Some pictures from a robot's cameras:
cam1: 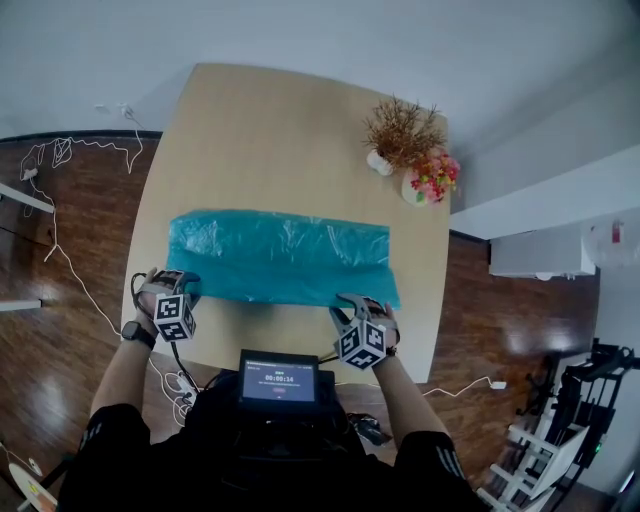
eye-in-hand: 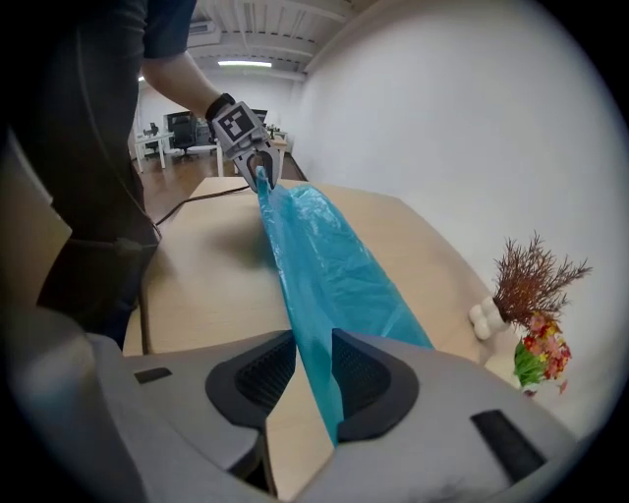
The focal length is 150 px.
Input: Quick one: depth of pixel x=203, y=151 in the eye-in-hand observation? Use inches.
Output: 120.6in
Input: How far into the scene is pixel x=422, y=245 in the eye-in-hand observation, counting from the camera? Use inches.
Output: 18.2in
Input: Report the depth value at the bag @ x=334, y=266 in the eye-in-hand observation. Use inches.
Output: 10.4in
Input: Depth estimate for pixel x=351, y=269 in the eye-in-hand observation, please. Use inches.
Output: 10.5in
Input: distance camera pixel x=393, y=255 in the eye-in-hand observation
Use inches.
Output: 14.5in
